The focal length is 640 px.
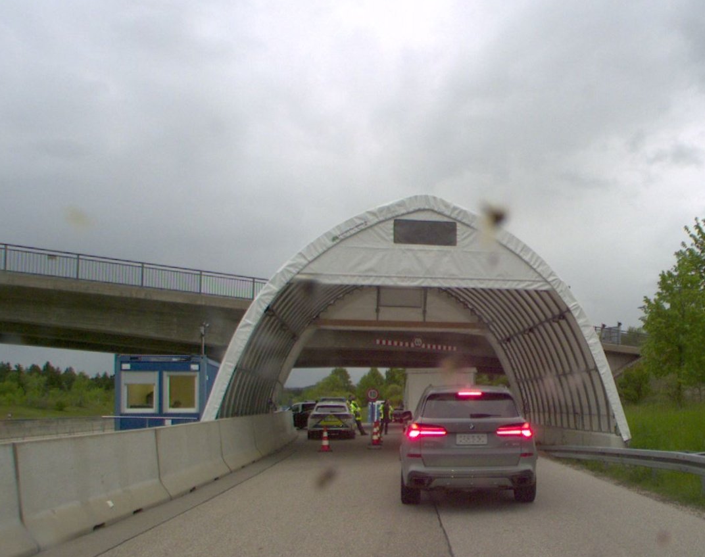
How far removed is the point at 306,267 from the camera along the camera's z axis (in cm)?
1649

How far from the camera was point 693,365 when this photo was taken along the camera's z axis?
78.2 feet

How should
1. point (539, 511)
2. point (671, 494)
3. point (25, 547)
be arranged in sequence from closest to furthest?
point (25, 547) → point (539, 511) → point (671, 494)

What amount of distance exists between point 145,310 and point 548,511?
2820cm

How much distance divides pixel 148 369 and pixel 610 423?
13.4 meters

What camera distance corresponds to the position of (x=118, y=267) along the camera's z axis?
31344 mm

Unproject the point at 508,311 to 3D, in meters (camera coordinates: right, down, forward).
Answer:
(5.69, 1.10, 22.41)

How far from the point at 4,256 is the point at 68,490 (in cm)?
2410

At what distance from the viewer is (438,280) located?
1638 cm

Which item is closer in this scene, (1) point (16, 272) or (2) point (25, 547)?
(2) point (25, 547)

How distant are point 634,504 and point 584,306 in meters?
8.58

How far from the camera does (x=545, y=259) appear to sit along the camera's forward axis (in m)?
16.5

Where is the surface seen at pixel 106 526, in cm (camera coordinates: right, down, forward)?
(-304, 312, 845)

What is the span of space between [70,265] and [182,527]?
81.2ft

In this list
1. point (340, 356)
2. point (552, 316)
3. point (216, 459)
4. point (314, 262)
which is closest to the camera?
point (216, 459)

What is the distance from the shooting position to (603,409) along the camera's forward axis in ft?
55.0

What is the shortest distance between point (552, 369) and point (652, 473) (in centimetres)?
1026

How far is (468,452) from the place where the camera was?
825cm

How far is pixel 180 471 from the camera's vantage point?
37.7ft

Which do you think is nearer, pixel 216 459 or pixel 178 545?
pixel 178 545

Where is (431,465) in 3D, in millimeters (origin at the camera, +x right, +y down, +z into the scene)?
(1080, 2456, 8271)

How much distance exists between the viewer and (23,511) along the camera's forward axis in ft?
23.7

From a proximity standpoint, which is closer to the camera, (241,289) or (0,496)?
(0,496)
